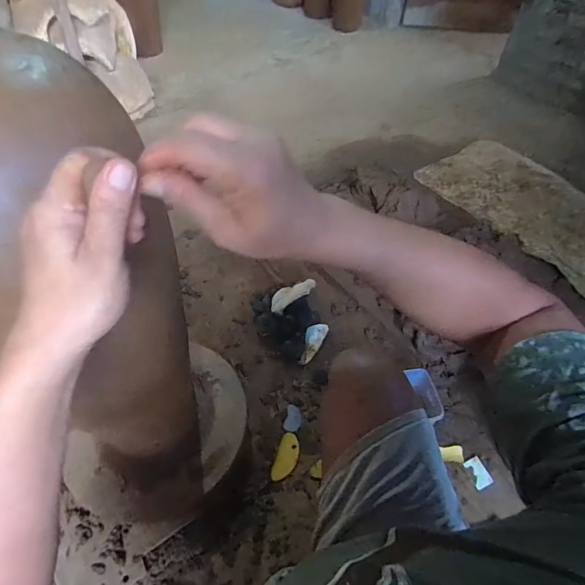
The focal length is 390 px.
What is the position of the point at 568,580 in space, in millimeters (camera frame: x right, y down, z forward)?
(142, 148, 202)

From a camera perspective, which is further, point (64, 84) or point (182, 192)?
point (64, 84)

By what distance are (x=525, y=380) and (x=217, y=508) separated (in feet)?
2.415

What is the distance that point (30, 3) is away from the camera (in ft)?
4.696

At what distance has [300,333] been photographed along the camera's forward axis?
1.116 meters

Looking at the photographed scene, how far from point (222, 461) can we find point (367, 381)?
453 mm

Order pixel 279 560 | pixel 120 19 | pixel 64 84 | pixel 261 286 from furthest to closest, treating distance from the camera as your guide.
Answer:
pixel 120 19
pixel 261 286
pixel 279 560
pixel 64 84

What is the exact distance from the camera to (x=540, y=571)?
0.215 m

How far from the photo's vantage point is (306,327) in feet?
3.698

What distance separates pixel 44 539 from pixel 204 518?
60.9 centimetres

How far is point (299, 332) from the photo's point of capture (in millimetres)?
1115

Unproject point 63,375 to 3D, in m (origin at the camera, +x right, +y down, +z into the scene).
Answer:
(-0.148, 0.054, 0.254)

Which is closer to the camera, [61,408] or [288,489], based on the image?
[61,408]

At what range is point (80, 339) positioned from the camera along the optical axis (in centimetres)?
24.8

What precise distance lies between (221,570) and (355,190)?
3.630 feet

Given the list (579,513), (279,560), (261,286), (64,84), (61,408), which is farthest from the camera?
(261,286)

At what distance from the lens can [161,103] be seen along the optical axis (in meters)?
1.850

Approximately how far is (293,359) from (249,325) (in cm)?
17.0

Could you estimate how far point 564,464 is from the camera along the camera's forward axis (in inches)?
9.80

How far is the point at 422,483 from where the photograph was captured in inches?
20.39

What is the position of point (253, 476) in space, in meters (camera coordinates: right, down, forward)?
(-0.089, 0.419, 0.898)

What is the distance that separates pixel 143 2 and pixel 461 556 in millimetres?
2471

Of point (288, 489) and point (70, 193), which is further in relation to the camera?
point (288, 489)
